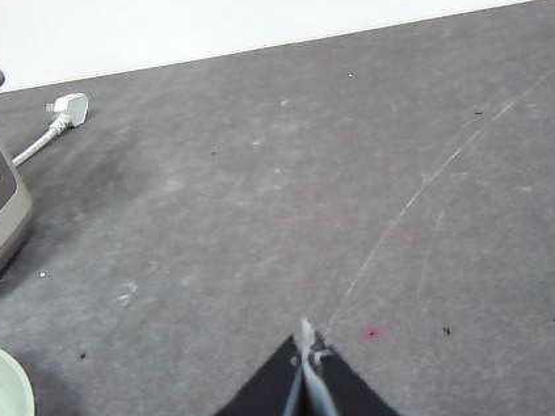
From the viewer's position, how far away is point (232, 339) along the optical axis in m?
0.32

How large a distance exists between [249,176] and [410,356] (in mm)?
233

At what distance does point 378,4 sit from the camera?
0.73 m

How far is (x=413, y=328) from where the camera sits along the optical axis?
0.29 meters

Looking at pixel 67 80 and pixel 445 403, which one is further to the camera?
pixel 67 80

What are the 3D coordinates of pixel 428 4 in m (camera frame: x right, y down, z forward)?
(0.184, -0.248, 0.727)

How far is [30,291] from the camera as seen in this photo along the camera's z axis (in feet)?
1.30

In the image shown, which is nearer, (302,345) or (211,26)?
(302,345)

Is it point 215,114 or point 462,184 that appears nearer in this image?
point 462,184

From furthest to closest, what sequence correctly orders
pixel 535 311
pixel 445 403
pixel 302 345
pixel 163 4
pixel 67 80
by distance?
pixel 67 80, pixel 163 4, pixel 535 311, pixel 445 403, pixel 302 345

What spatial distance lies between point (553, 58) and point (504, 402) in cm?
40.7

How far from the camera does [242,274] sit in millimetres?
365

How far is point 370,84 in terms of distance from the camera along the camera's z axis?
0.59 m

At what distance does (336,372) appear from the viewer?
10.7cm

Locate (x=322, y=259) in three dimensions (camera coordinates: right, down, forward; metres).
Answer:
(0.027, 0.032, 0.361)

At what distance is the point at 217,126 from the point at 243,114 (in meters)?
0.03

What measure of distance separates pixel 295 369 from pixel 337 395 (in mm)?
13

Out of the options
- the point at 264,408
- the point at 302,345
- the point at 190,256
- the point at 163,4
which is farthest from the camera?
the point at 163,4

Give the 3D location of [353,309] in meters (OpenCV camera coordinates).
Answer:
(0.041, 0.055, 0.317)

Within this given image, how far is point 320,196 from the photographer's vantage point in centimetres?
42.5

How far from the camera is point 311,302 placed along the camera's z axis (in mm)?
329

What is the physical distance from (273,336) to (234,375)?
0.03 metres

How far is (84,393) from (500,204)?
0.876ft
